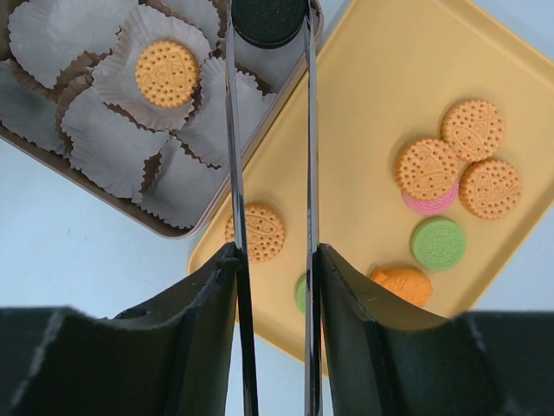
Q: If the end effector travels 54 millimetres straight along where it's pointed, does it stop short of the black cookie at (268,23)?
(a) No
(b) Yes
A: b
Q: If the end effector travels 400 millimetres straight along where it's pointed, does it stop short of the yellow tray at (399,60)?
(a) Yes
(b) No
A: b
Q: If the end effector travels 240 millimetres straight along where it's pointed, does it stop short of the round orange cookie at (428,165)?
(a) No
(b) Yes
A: a
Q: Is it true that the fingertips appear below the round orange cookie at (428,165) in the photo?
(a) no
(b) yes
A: b
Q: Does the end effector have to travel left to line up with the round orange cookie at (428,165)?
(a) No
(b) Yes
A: a
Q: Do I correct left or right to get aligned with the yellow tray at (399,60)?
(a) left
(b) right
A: b
